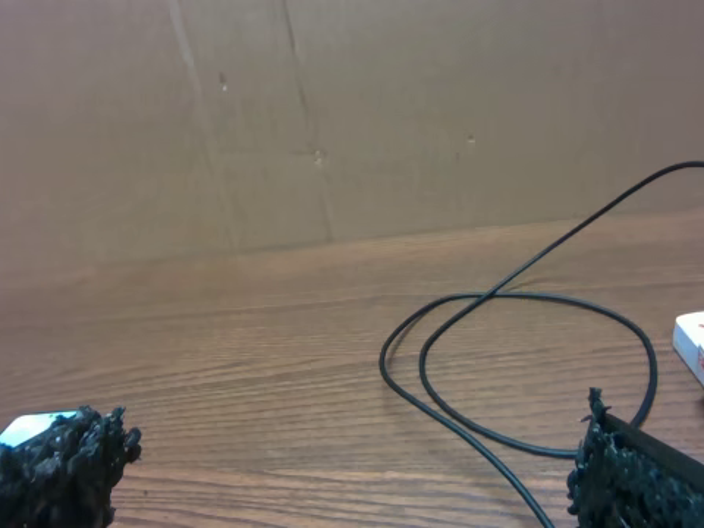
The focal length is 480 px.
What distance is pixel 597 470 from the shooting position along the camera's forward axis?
0.293 ft

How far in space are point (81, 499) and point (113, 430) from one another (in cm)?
1.3

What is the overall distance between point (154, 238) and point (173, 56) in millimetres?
261

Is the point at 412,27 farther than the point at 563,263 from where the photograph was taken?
Yes

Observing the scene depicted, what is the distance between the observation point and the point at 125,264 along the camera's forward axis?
733mm

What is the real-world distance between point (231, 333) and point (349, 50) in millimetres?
350

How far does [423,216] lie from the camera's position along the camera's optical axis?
62.7cm

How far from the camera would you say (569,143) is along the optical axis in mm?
557

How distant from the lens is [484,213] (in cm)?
61.1

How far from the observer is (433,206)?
2.031 feet

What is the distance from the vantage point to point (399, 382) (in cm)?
38.1

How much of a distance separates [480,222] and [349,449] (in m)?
0.380

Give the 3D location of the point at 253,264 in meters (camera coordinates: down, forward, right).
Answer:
(0.001, 0.645, -0.133)

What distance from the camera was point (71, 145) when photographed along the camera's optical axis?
0.668m

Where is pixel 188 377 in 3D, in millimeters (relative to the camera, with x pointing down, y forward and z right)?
(105, 440, -151)

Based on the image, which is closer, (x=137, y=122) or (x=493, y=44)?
(x=493, y=44)

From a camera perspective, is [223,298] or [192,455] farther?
[223,298]

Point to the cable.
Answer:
(534, 295)
